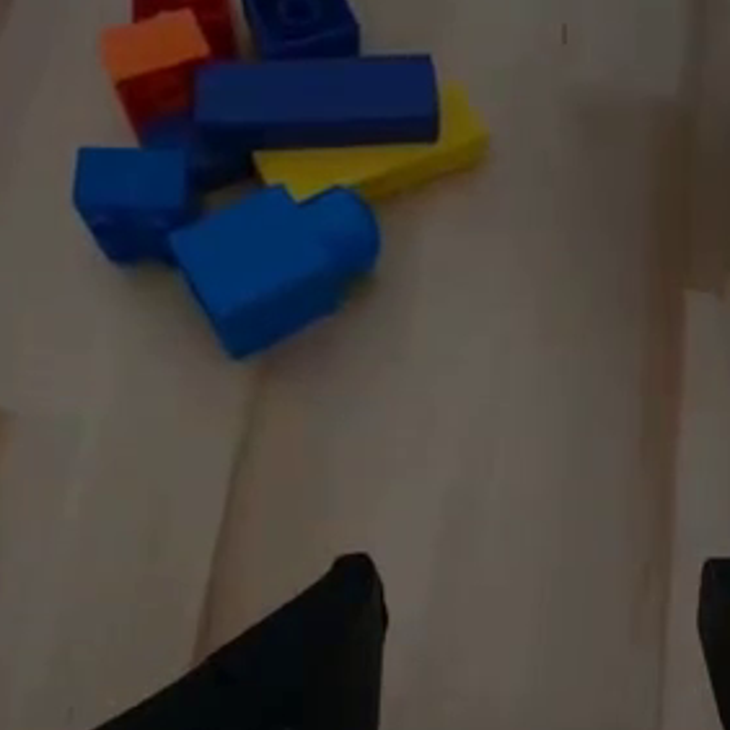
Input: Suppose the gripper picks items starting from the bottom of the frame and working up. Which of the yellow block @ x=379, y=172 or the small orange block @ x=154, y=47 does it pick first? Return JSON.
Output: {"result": "the yellow block"}
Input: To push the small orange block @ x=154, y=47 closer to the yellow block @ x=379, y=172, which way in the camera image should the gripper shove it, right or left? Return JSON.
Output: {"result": "right"}
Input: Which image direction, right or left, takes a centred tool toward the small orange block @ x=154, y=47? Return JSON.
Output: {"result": "left"}
